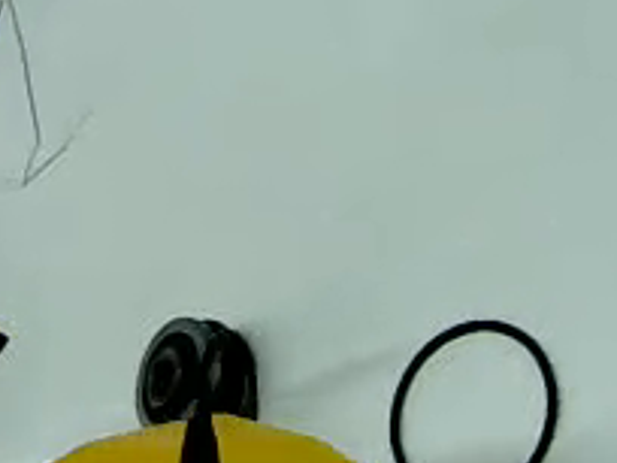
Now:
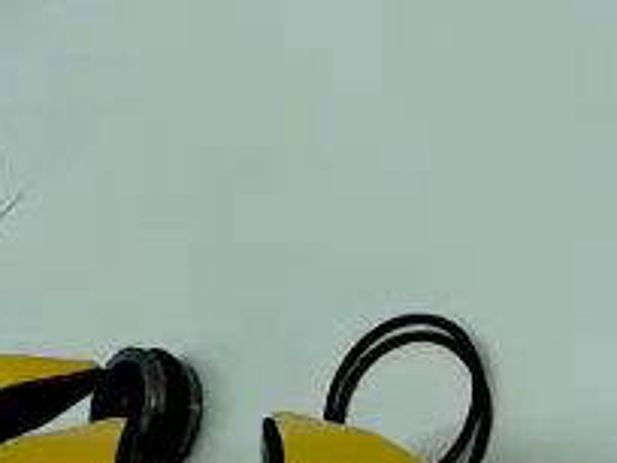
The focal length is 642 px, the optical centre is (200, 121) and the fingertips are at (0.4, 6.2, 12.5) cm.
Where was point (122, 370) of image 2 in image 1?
[173, 343]
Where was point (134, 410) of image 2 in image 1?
[188, 387]
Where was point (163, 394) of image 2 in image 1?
[218, 368]
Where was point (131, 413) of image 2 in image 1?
[187, 394]
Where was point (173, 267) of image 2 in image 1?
[225, 233]
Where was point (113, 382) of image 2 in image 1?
[165, 358]
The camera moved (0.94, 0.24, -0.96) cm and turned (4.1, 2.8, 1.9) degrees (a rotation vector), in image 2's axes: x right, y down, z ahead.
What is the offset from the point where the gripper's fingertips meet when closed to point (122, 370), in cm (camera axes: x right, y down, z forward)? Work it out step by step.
Match in image 1: (173, 343)
Lens distortion: too large to triangulate
Estimated depth ≈ 20.1 cm
Right of the camera ≈ -2.6 cm
Down from the camera ≈ 8.3 cm
From the fingertips = (right, down, depth) - fingertips = (-2.6, 8.3, 20.1) - (0.4, 6.2, 12.5) = (-3.0, 2.1, 7.6) cm
If I closed now, would that point be between the fingertips? no
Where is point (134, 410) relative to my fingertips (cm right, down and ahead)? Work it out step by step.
Match in image 1: (188, 387)
Lens distortion: too large to triangulate
Estimated depth ≈ 18.8 cm
Right of the camera ≈ -2.1 cm
Down from the camera ≈ 9.2 cm
From the fingertips = (right, down, depth) - fingertips = (-2.1, 9.2, 18.8) - (0.4, 6.2, 12.5) = (-2.5, 3.0, 6.3) cm
If I closed now, would that point be between the fingertips? no
